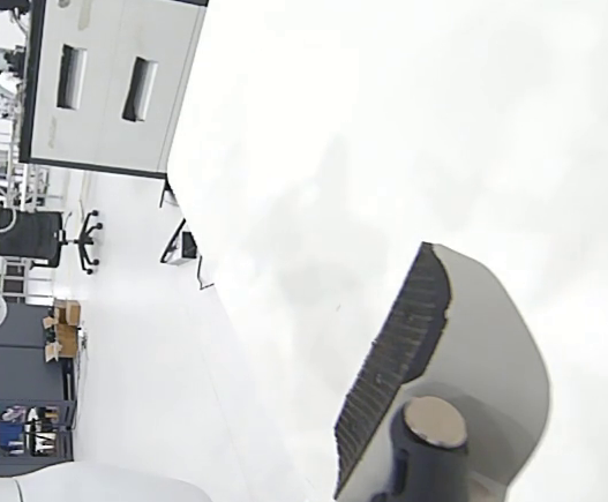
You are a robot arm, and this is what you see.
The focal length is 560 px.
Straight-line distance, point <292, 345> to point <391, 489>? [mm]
402 millimetres
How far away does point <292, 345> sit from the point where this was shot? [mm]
473 millimetres
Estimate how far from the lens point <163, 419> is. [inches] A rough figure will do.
118 inches
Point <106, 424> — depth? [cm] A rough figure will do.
410 centimetres
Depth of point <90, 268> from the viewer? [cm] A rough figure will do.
508 centimetres
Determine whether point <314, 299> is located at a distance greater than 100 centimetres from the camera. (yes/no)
no
